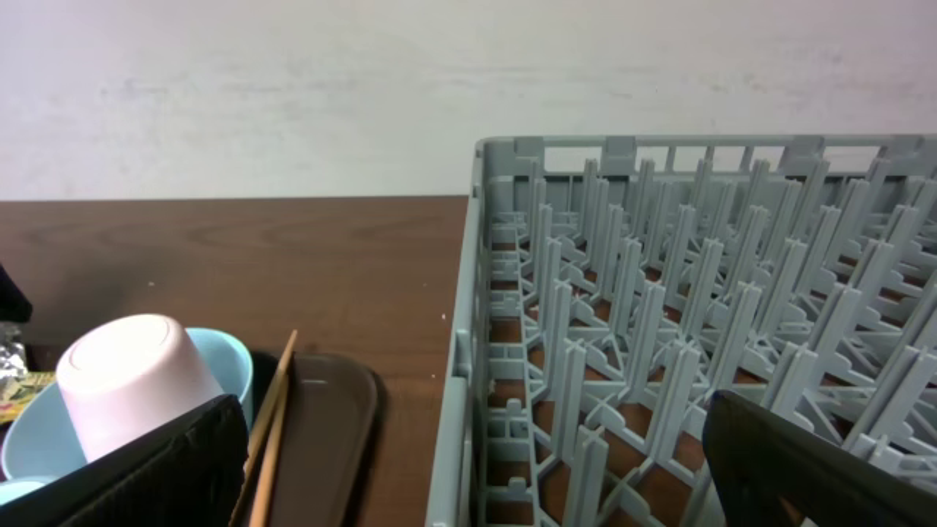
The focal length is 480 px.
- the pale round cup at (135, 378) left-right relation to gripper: Left.
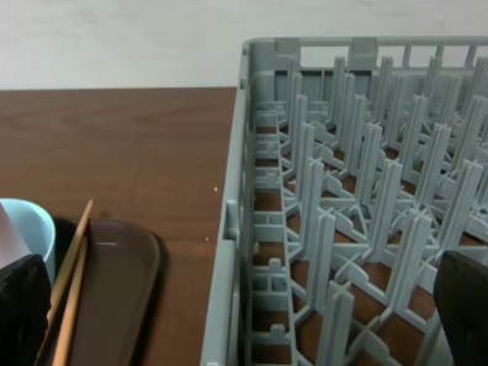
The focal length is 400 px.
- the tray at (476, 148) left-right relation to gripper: Right.
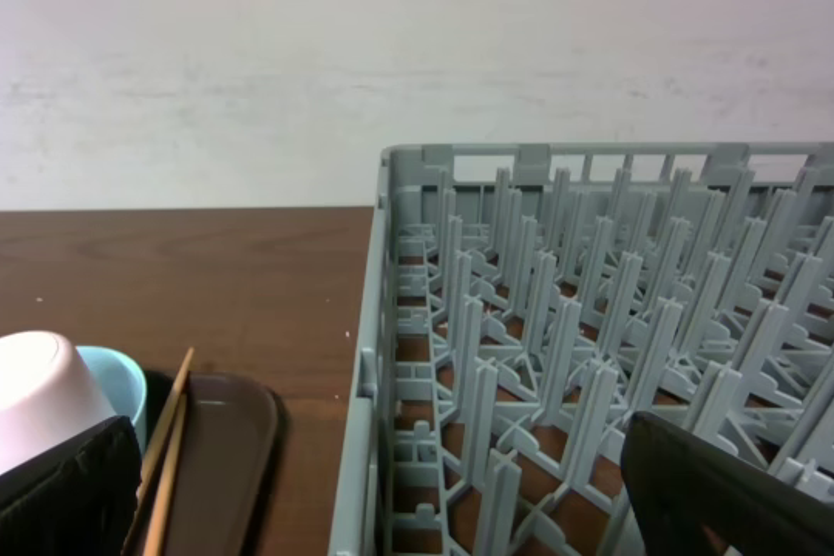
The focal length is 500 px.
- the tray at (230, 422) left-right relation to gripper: Left.
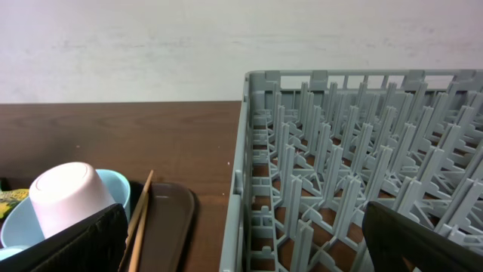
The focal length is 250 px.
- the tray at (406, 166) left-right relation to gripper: Right.
